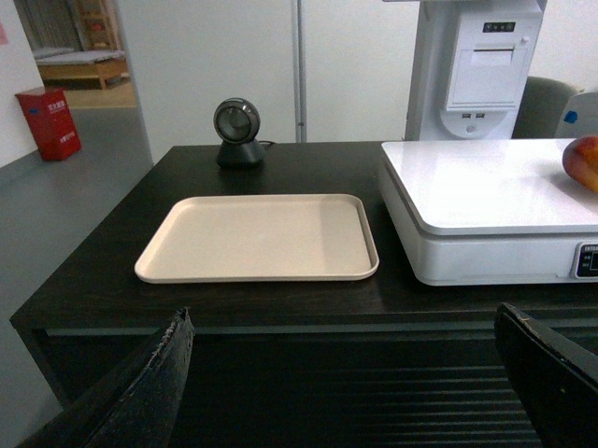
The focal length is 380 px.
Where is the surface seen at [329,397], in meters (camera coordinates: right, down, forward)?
(0.025, 0.196, 0.445)

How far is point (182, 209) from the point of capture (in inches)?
24.10

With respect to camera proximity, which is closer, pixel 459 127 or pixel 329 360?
pixel 329 360

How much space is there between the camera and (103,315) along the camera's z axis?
40.9 cm

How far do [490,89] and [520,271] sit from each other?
357mm

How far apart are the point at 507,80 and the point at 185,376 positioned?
0.68 m

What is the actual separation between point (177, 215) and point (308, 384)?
33.4 cm

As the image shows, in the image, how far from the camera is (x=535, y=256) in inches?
15.28

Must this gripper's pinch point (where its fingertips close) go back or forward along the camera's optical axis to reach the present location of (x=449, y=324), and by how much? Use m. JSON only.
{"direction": "forward", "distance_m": 0.304}

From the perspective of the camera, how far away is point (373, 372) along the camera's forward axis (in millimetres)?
427

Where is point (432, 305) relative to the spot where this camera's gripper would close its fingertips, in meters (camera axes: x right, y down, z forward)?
(0.125, 0.057, 0.306)

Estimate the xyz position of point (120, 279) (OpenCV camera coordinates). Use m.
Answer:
(-0.232, 0.059, 0.463)

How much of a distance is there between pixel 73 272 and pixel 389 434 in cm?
45.4

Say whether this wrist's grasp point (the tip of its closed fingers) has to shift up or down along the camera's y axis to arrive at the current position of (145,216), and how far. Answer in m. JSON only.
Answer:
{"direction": "up", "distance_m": 0.048}

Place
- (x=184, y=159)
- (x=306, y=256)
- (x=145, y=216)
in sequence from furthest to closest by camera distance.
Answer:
(x=184, y=159), (x=145, y=216), (x=306, y=256)

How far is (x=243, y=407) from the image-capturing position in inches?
17.78

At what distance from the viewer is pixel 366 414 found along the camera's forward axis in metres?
0.46

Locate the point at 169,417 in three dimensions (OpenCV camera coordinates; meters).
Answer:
(-0.028, 0.037, 0.075)

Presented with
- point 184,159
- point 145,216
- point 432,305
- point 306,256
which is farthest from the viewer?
point 184,159

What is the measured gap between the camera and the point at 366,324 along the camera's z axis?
15.81 inches

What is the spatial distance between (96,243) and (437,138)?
591 mm

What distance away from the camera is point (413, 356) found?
1.364 feet

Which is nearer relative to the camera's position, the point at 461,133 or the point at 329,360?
the point at 329,360

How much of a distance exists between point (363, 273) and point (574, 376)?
0.37 meters

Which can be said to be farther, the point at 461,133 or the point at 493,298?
the point at 461,133

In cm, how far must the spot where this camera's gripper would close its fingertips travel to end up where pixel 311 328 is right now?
31.6

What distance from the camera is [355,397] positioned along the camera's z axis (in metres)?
0.45
